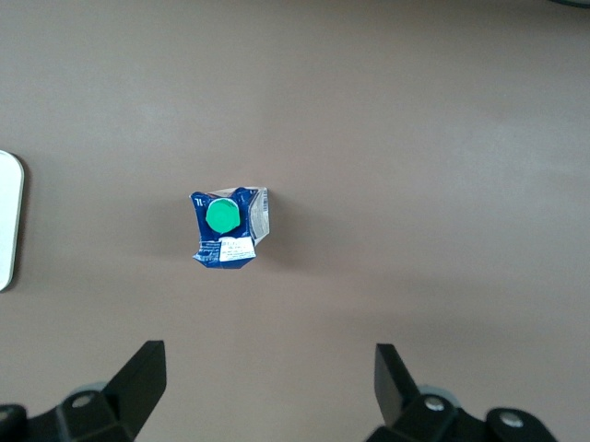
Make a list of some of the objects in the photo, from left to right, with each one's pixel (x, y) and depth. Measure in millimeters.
- white plastic object: [11, 171]; 525 mm
- blue milk carton: [231, 222]; 346 mm

